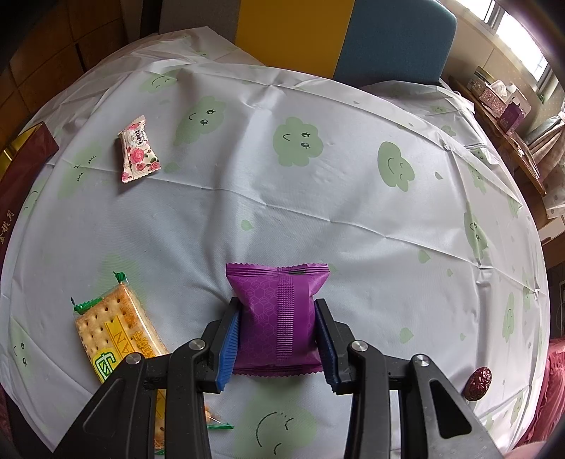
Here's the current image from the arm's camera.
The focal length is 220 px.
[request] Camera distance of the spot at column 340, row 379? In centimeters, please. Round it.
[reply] Estimated at 6 centimeters.
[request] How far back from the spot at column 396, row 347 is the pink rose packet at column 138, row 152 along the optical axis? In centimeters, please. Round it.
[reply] My estimate is 2 centimeters.
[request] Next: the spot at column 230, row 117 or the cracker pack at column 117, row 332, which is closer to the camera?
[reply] The cracker pack at column 117, row 332 sits closer.
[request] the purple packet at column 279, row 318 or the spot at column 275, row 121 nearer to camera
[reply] The purple packet at column 279, row 318 is closer.
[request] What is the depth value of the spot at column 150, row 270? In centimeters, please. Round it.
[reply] Estimated at 12 centimeters.
